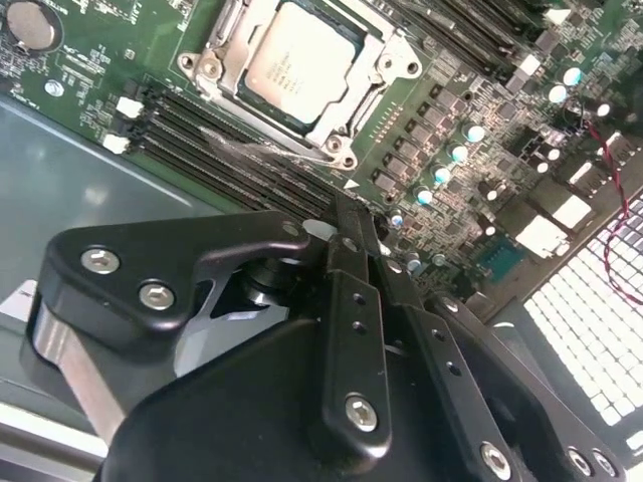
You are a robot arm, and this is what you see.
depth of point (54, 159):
210 millimeters
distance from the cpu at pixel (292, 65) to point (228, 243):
128 millimeters
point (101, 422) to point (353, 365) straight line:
43 millimeters
